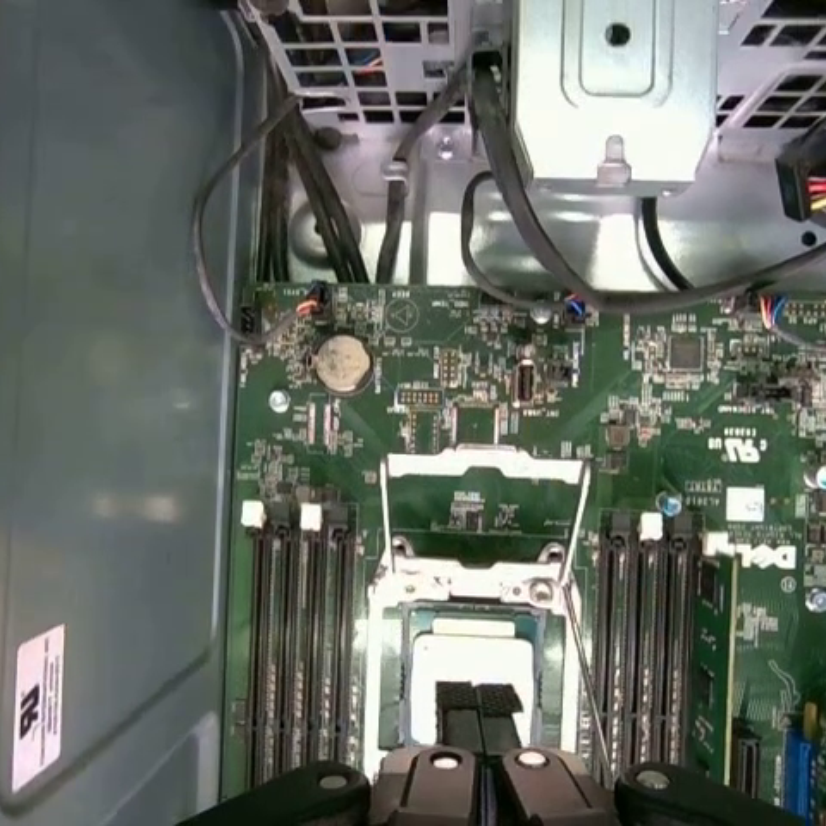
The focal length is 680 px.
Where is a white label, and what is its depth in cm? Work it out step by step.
Position in the image: (38, 704)
Edge pixels: (35, 778), (41, 633)
Apparent size = √((41 − 35)² + (778 − 633)²) = 145 px
True size ≈ 3.1 cm
Depth = focal length × true size ÷ apparent size = 680 × 3.1 ÷ 145 = 14.5 cm
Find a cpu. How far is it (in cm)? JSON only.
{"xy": [468, 663], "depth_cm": 23.7}
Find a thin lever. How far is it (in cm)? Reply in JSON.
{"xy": [584, 663], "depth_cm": 23.9}
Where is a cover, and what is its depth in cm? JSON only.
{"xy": [482, 463], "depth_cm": 24.5}
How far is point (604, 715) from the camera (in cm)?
24.0
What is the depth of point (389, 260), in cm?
26.2
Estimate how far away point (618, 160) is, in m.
0.165
